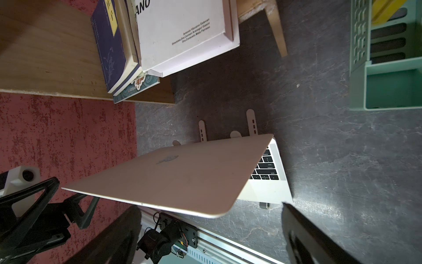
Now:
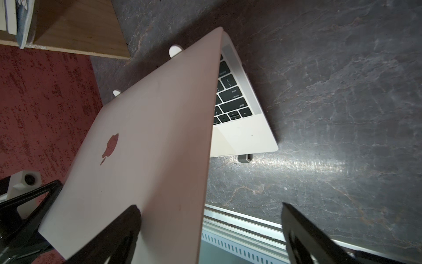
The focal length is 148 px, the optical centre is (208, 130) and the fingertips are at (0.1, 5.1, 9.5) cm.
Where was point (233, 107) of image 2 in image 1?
[266, 172]
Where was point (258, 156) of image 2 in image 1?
[276, 205]
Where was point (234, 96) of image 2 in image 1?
[268, 167]
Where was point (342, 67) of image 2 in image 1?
[342, 156]
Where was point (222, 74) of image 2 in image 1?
[264, 155]
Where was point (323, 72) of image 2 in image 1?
[329, 156]
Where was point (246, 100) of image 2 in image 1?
[277, 171]
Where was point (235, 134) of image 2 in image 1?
[262, 188]
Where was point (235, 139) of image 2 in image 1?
[260, 191]
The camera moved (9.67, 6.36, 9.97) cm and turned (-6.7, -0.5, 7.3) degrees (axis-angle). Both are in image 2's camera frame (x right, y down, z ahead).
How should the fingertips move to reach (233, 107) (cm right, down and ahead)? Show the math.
In image 1: (266, 172)
Lens distortion: small, but non-square pixels can throw off triangulation
Depth by eye: about 22.4 cm
Right of the camera: about 3.8 cm
Down from the camera: about -3.3 cm
From the fingertips = (right, down, depth) - fingertips = (3.8, -3.3, 22.4) - (0.1, 5.1, 9.5) = (3.7, -8.4, 12.9) cm
Between the fingers? no
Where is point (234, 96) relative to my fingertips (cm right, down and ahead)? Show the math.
In image 1: (268, 167)
Lens distortion: small, but non-square pixels can throw off triangulation
Depth by eye: about 21.1 cm
Right of the camera: about 3.7 cm
Down from the camera: about -4.5 cm
From the fingertips = (right, down, depth) - fingertips = (3.7, -4.5, 21.1) - (0.1, 5.1, 9.5) = (3.6, -9.6, 11.6) cm
Between the fingers? no
